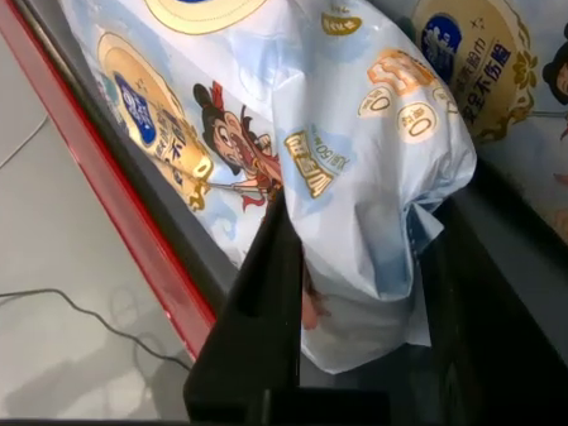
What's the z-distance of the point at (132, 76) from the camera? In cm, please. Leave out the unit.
17.1
